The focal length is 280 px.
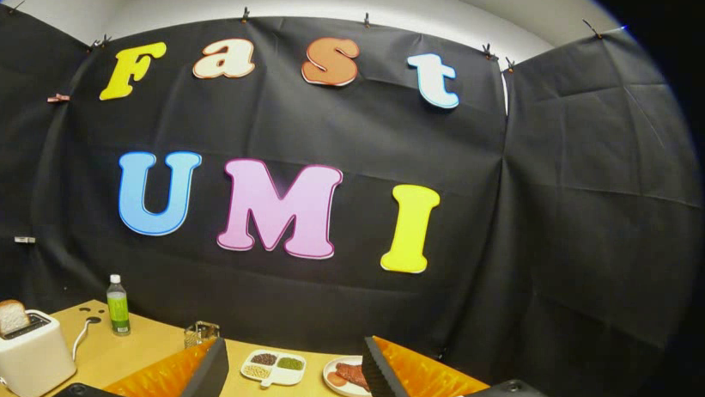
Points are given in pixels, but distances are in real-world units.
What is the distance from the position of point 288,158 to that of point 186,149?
346 millimetres

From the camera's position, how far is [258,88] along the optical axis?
0.854m

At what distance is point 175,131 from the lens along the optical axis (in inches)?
31.19

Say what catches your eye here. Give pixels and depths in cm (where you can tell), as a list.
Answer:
- white divided dish [274, 366]: 55.3 cm
- small glass jar [201, 332]
- white toaster [24, 355]
- green-labelled bottle [118, 306]: 52.1 cm

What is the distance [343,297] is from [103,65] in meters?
1.546

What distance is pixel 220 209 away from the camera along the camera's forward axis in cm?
78.4

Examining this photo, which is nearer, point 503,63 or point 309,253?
point 309,253

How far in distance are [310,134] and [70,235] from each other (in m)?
1.050

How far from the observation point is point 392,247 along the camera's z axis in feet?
2.807

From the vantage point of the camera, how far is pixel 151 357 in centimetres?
46.5

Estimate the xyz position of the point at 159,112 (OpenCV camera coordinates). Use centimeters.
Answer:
(-66.1, -37.9, 79.0)

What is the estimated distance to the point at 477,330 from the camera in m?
0.820

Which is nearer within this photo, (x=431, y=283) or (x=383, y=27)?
(x=431, y=283)

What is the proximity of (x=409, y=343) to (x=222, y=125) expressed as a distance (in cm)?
104.2

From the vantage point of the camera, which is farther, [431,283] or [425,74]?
[425,74]

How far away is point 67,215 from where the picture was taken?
68.7 cm

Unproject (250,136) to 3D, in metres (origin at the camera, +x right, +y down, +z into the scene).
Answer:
(-0.312, -0.233, 0.829)

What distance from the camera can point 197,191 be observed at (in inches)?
30.70
